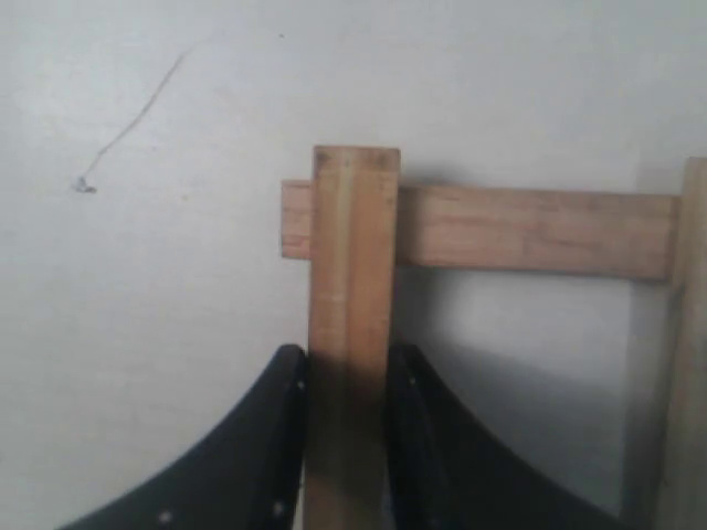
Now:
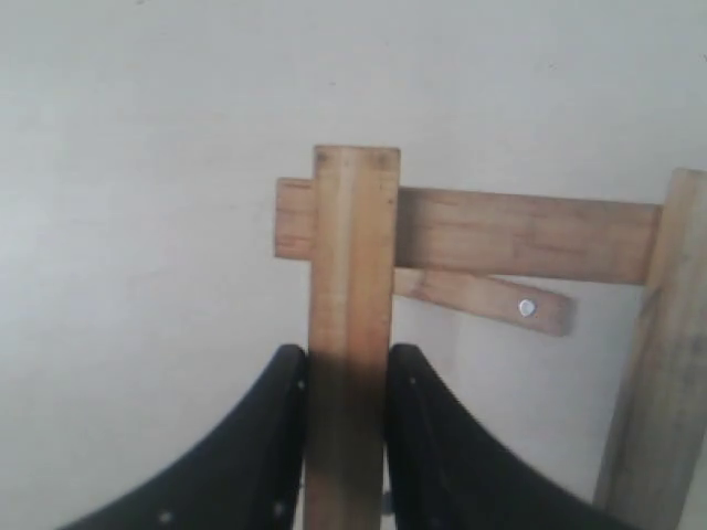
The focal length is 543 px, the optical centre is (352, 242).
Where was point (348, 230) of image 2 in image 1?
moved
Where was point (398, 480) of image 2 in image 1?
on the gripper
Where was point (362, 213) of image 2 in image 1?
moved
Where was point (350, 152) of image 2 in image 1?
moved
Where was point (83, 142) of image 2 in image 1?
out of view
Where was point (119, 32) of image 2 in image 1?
out of view
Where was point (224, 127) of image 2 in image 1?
out of view
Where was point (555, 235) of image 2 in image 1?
moved
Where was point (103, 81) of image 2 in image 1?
out of view
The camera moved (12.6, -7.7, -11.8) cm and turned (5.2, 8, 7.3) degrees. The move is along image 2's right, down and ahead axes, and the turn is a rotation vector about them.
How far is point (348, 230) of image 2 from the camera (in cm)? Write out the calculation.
Match in image 1: it moved, so can't triangulate
Depth by eye: about 10.2 cm
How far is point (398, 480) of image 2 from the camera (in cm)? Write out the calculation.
Match in image 1: it moves with the camera, so can't triangulate
Depth by eye: about 6.9 cm
